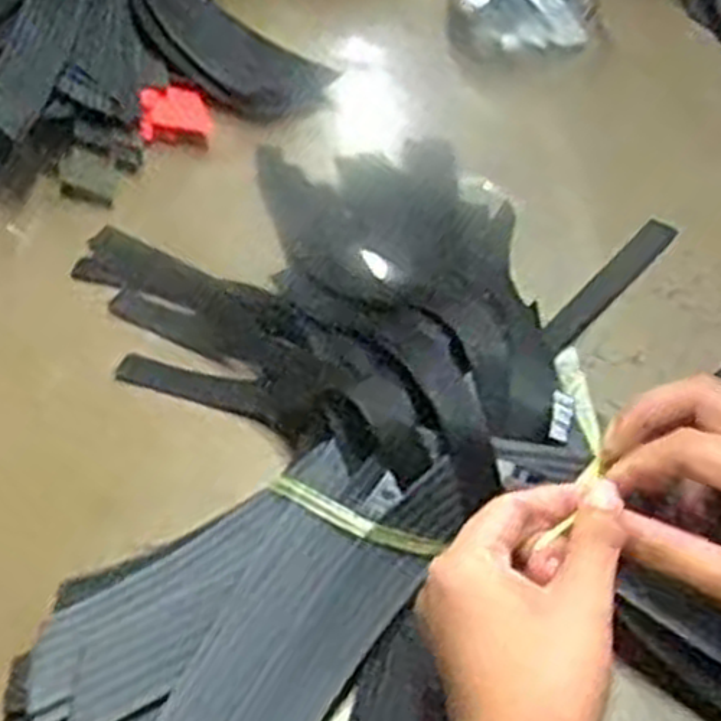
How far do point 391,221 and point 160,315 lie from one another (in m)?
0.14

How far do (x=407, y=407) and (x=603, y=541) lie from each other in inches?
3.66

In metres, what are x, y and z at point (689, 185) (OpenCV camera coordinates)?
(0.187, -0.099, 0.634)

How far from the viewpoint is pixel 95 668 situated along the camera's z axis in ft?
1.40

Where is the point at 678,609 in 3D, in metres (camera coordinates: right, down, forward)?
(0.126, 0.099, 0.437)

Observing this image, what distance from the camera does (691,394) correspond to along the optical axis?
431 millimetres

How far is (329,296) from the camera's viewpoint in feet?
1.85

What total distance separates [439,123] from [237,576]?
0.33 m

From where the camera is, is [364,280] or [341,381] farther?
[364,280]

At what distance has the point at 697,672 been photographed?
43.8 cm

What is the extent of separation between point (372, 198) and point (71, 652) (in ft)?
1.03

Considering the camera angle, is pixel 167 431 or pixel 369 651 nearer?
pixel 369 651

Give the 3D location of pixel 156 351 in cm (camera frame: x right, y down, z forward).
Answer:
(-10.8, -0.5, 58.2)

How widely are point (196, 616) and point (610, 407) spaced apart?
227 mm

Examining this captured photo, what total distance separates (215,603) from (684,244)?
1.079 feet

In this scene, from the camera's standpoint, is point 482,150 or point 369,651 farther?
point 482,150

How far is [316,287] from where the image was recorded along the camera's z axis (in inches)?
22.64

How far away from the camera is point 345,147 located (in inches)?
26.31

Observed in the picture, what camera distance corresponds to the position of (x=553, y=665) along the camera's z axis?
364 mm

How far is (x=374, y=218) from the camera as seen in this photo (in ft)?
2.04

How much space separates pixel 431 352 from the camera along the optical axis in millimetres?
462

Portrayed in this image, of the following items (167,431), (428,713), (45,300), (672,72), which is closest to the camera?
(428,713)

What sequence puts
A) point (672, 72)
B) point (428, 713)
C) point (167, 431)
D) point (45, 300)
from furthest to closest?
point (672, 72) > point (45, 300) > point (167, 431) > point (428, 713)
